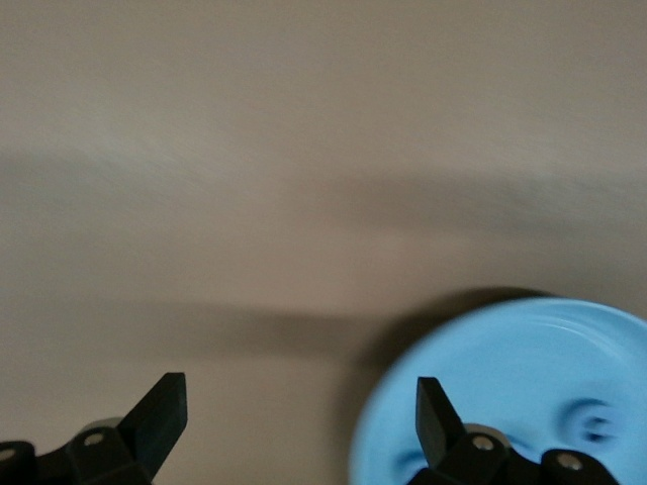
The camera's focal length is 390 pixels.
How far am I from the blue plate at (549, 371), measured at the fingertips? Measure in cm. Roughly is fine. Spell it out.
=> fifteen centimetres
